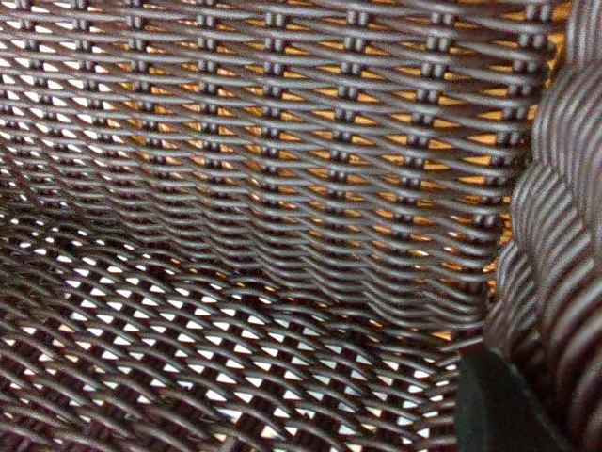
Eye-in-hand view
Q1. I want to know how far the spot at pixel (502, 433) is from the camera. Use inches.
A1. 3.5 in

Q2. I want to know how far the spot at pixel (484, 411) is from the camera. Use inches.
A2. 3.8 in

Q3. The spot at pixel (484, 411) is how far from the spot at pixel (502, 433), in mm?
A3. 6 mm

